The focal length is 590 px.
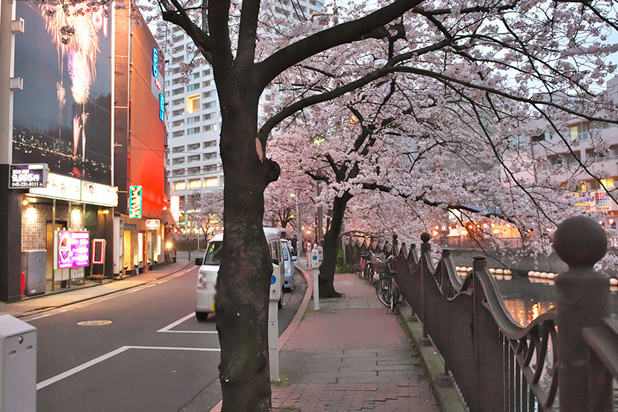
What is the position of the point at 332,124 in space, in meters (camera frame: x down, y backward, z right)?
(-2.64, -18.91, 0.75)

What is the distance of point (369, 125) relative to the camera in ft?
50.3

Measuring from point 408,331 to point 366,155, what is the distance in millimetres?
6627

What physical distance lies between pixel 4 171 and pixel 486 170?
1610 centimetres

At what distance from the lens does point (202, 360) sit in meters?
9.95

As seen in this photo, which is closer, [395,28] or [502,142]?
[395,28]

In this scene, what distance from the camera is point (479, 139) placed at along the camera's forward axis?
16.2m

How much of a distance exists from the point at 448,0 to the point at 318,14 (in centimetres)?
269

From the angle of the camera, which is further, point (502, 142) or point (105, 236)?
point (105, 236)

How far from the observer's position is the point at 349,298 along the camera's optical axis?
18378 mm

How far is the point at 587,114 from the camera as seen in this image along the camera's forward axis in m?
7.51

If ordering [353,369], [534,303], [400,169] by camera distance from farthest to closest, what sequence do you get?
[534,303], [400,169], [353,369]

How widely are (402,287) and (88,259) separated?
17.2 meters

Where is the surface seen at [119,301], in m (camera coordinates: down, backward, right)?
(3.19, -19.94, -6.38)

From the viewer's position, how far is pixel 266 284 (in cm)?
546

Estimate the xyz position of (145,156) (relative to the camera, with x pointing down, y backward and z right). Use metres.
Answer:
(-3.43, -40.26, -11.30)

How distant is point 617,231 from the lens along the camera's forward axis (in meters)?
14.4

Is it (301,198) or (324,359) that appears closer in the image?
(324,359)

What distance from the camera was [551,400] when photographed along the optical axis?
2.24 m

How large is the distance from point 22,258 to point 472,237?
1577cm

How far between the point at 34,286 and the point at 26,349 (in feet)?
64.9

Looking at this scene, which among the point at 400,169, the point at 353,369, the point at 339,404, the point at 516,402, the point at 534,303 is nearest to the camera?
the point at 516,402

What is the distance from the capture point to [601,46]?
28.6 feet
